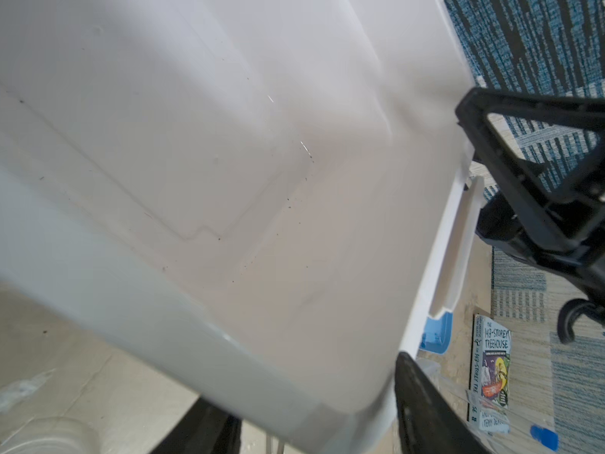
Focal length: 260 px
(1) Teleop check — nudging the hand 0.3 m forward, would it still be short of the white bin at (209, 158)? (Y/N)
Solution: N
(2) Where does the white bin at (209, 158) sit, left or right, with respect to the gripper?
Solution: Left
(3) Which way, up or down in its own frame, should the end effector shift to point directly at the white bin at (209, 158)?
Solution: Up
